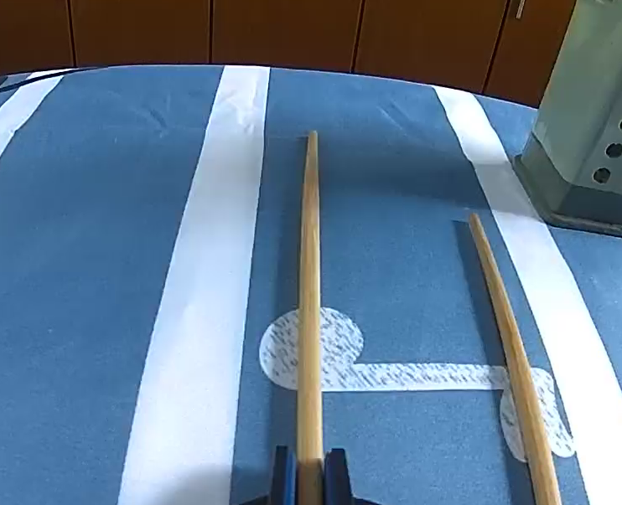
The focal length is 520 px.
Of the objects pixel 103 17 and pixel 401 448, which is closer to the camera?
pixel 401 448

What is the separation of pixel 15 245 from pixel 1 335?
47 millimetres

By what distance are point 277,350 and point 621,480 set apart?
0.12 m

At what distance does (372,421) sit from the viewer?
0.14 metres

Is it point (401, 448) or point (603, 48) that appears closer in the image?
point (401, 448)

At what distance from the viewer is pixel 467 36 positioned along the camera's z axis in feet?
4.27

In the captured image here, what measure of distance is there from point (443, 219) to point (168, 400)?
0.459 ft

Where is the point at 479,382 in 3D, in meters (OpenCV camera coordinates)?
(0.054, 0.040, 0.156)

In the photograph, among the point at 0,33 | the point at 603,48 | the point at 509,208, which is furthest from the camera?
the point at 0,33

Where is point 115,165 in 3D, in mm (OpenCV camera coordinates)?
(-90, -43, 226)

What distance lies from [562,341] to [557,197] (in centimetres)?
8.5

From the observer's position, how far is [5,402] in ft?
0.43

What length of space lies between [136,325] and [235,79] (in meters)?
0.20

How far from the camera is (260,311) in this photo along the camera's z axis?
0.17 meters

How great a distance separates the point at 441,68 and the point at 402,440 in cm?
140.6

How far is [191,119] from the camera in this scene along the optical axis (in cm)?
26.3

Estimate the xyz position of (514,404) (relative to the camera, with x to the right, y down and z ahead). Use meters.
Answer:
(0.065, 0.047, 0.150)

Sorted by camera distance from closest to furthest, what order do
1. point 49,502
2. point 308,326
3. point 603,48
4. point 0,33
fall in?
point 49,502
point 308,326
point 603,48
point 0,33

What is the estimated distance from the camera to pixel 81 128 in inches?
9.85

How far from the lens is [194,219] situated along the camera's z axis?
0.20m

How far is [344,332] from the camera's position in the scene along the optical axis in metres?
0.17

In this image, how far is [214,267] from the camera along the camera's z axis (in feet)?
0.59

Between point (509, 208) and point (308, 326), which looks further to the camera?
point (509, 208)
